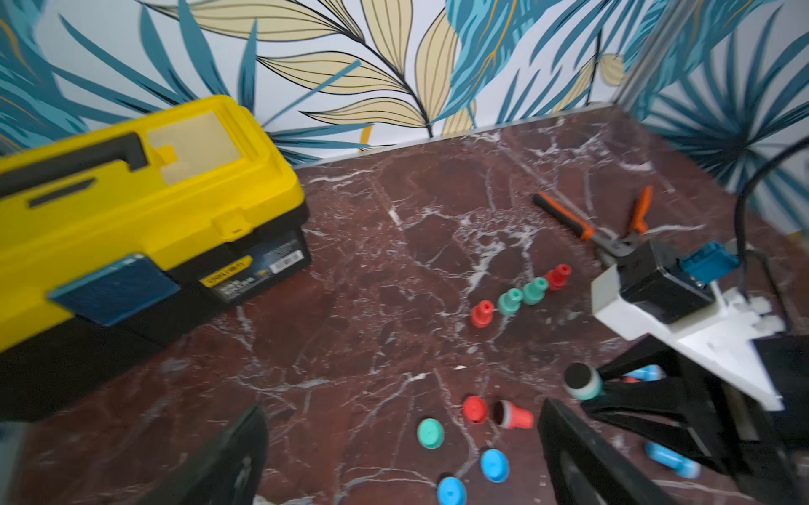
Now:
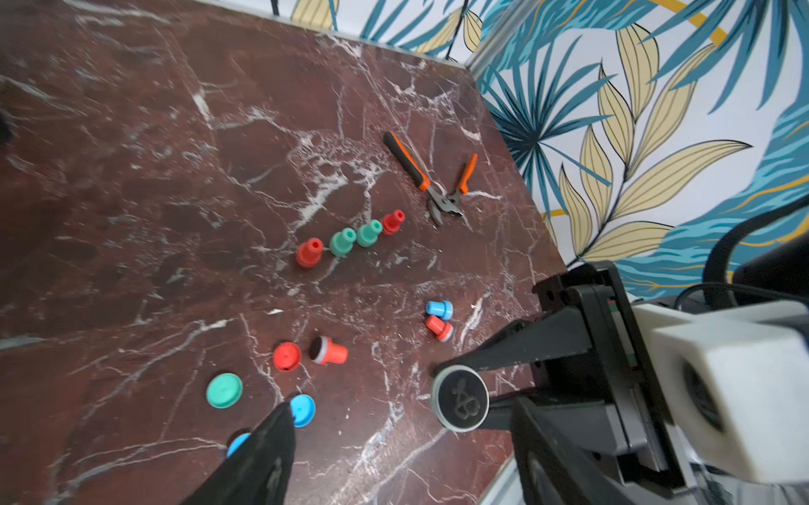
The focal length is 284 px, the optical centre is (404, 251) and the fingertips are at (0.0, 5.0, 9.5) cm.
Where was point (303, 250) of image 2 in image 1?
[476, 312]
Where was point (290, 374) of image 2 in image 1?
[479, 427]
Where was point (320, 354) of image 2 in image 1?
[505, 419]
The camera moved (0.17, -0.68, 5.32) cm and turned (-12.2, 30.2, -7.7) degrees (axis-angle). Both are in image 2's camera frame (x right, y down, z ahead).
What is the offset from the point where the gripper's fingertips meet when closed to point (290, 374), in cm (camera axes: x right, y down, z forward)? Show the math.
Match in image 1: (479, 427)
Lens distortion: small, but non-square pixels can throw off triangulation
Estimated depth ≈ 29.2 cm
Right of the camera ≈ -11.7 cm
Down from the camera ≈ 11.9 cm
From the fingertips = (right, down, depth) - fingertips = (-11.7, 11.9, 29.2) - (0.0, 5.0, 9.5) = (-11.7, 6.9, 19.7) cm
Is that point where the fingertips would close? no
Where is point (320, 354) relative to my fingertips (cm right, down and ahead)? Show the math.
Match in image 1: (505, 419)
Lens distortion: small, but non-square pixels can throw off triangulation
Estimated depth ≈ 29.0 cm
Right of the camera ≈ -8.6 cm
Down from the camera ≈ 9.9 cm
From the fingertips = (right, down, depth) - fingertips = (-8.6, 9.9, 29.0) - (0.0, 5.0, 9.5) = (-8.6, 4.9, 19.5) cm
Is that point where the fingertips would close? no
